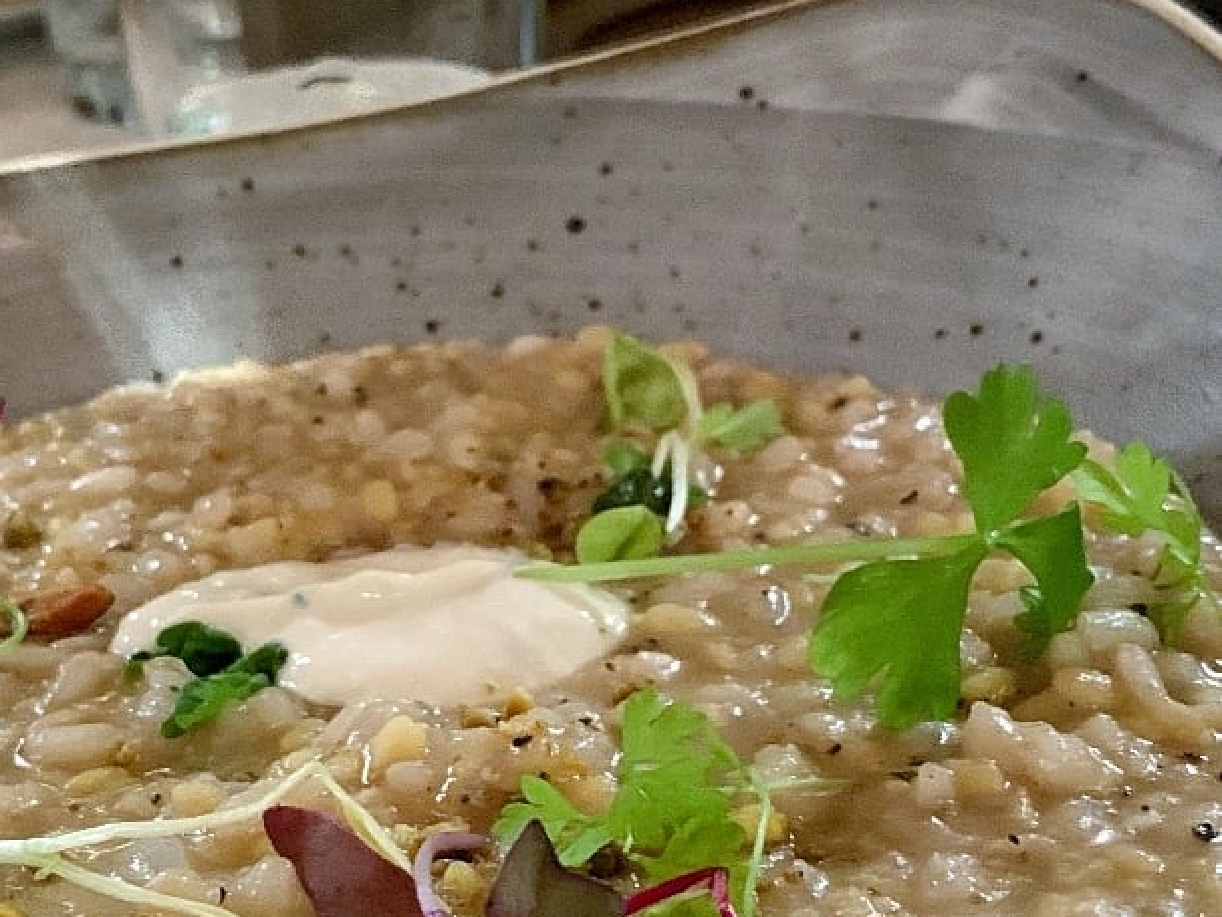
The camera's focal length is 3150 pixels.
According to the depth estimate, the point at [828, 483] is 0.39 metres from the camera.
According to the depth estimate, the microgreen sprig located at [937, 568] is 0.34 metres from the camera.
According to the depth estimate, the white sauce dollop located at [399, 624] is 0.37 metres from the camera.
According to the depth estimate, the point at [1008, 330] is 0.41 metres from the camera.
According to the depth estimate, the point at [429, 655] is 0.36 metres from the camera.
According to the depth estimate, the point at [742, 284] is 0.43 metres from the camera.
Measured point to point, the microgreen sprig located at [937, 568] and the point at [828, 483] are 0.05 metres apart.
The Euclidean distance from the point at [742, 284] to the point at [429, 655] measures 0.10 metres.
